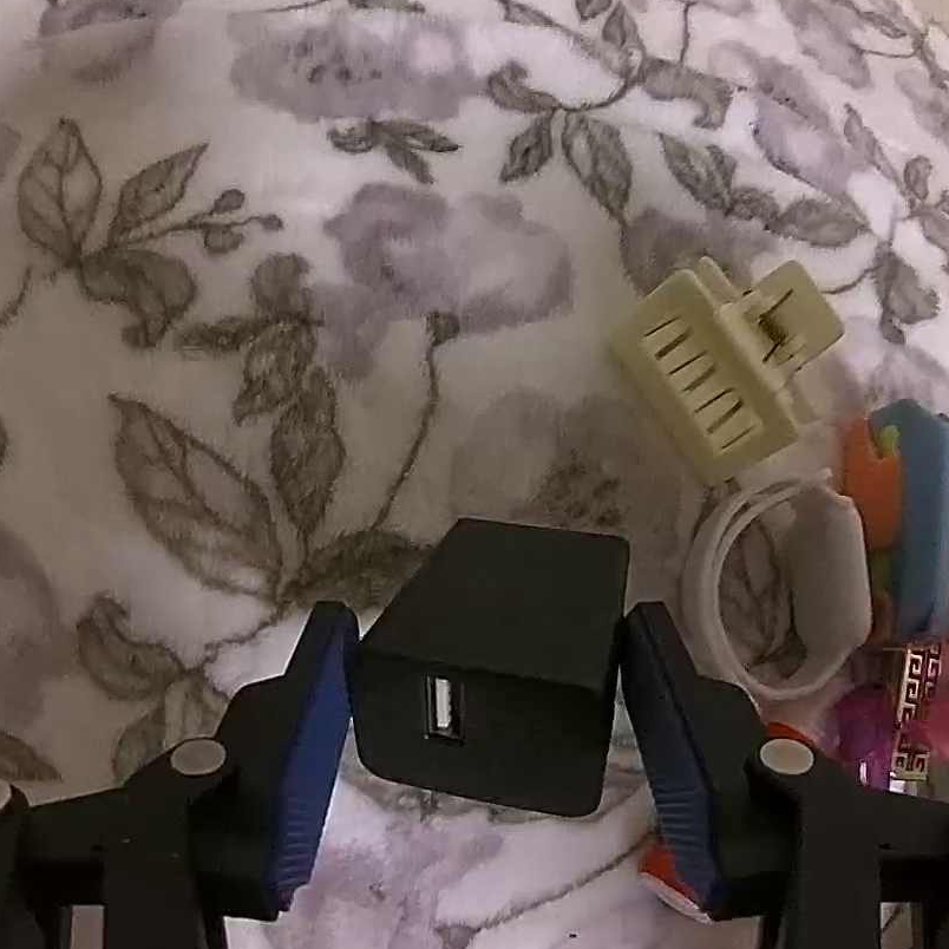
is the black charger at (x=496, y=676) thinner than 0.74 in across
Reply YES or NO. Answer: NO.
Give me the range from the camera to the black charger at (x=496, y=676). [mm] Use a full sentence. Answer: The black charger at (x=496, y=676) is at a depth of 102 mm.
